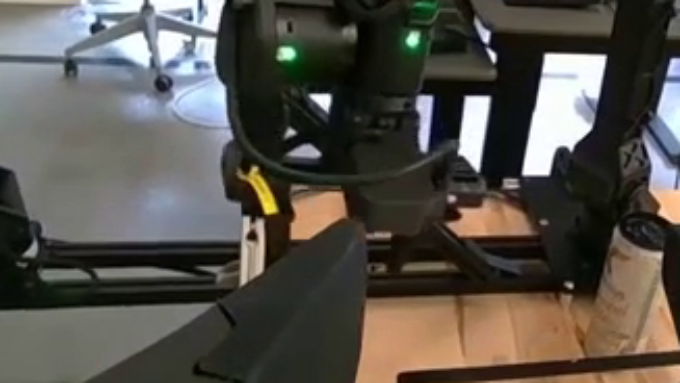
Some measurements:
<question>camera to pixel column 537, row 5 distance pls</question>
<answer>1.038 m</answer>
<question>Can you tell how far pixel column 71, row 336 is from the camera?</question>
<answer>1.861 m</answer>
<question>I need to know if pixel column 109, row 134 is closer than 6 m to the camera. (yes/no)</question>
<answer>yes</answer>
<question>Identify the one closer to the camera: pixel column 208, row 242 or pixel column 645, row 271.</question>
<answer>pixel column 645, row 271</answer>
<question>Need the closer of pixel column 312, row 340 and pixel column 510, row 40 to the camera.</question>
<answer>pixel column 312, row 340</answer>
